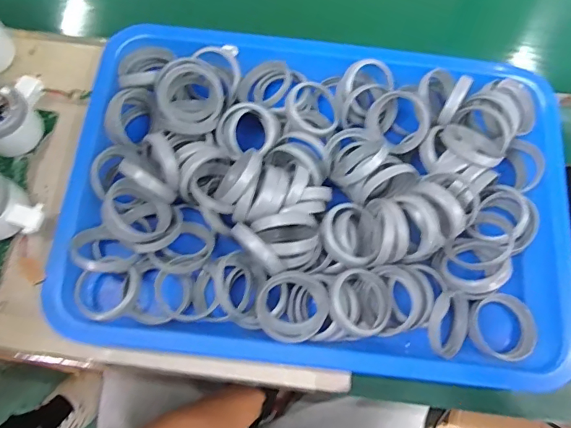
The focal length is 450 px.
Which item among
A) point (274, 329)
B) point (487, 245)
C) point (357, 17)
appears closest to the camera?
point (274, 329)

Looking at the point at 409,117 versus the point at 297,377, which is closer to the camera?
the point at 297,377

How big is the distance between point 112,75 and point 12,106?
10.1 centimetres

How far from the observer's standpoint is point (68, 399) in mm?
993

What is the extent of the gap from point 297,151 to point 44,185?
26.2 cm

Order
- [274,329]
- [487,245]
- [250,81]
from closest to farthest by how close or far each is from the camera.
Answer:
[274,329] → [487,245] → [250,81]

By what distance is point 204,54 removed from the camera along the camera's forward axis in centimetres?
45.5

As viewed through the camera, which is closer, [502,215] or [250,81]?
[502,215]

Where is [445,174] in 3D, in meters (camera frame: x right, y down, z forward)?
(0.150, -0.037, 0.426)

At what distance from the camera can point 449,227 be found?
0.401 metres

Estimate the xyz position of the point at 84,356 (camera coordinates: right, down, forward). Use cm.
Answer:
(-18.2, 12.9, 39.9)

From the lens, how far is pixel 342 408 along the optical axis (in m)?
0.551

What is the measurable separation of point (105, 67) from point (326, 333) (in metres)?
0.347

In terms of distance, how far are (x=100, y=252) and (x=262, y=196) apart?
0.168 metres

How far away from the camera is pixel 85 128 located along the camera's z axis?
0.433 meters

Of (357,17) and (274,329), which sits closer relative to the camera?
(274,329)

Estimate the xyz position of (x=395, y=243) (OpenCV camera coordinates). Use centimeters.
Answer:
(9.5, 2.6, 38.9)

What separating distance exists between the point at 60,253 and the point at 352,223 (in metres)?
0.266

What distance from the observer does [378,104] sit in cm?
45.7

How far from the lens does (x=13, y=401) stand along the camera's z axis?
1.062m

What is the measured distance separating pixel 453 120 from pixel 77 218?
38.4 centimetres

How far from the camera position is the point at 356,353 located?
418 mm

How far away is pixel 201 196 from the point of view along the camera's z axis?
0.408m
